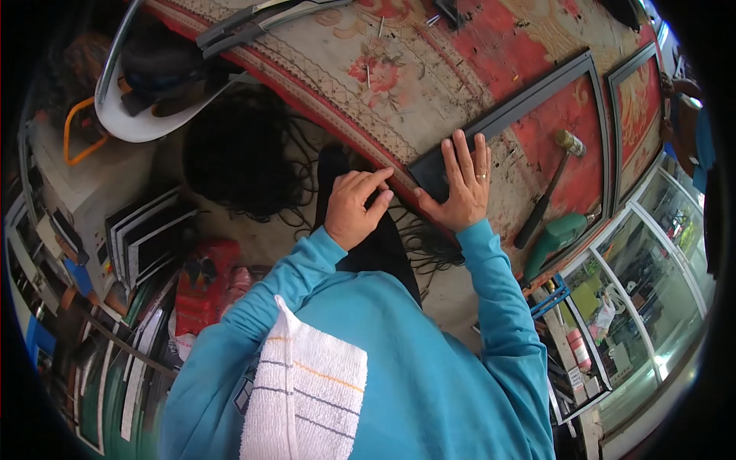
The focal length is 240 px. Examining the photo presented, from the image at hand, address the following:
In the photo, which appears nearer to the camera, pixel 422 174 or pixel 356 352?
pixel 356 352

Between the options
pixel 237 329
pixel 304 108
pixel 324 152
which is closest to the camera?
pixel 237 329

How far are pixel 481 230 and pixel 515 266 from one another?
1.021 feet

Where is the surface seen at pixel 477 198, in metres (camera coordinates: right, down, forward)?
(0.180, -0.036, 0.342)

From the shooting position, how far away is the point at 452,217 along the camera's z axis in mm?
364

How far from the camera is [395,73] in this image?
0.277 meters

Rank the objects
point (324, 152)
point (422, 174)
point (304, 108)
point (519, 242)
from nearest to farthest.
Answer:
point (304, 108)
point (422, 174)
point (519, 242)
point (324, 152)

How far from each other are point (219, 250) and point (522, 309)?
1510mm

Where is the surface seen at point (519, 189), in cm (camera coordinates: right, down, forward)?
(31.7, -6.4, 40.0)

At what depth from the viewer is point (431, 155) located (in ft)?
1.120

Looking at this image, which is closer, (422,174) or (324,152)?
(422,174)

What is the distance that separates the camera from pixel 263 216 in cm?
129.2

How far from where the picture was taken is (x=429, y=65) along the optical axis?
27.1 centimetres

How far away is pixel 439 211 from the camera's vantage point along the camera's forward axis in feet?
1.220

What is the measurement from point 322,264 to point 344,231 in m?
0.059

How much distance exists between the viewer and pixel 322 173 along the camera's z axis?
1018mm

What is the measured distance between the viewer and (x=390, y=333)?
0.994 ft

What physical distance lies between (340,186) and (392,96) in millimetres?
156

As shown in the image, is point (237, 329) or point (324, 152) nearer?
point (237, 329)

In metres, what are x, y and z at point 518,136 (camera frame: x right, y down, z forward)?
(0.278, -0.151, 0.336)

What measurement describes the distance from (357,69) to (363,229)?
23.3 centimetres

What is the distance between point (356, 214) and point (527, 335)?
1.066 ft

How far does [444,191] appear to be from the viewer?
361 mm
